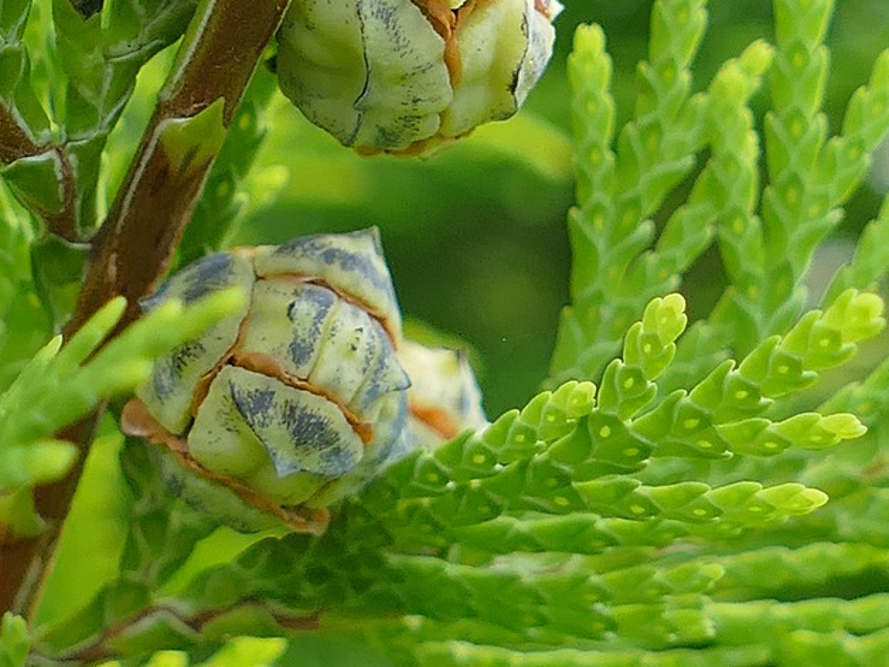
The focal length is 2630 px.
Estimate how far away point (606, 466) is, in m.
0.086
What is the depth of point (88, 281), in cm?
8.9
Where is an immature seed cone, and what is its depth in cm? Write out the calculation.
Position in the image: (282, 383)
Opposite edges: (214, 520), (363, 230)
Apparent span = √((363 − 214)² + (520 − 230)²) = 326 px
True span ≈ 1.1 cm
Distance = focal length × true span / apparent span = 2630 × 1.1 / 326 = 8.9 cm
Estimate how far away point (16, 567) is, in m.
0.090
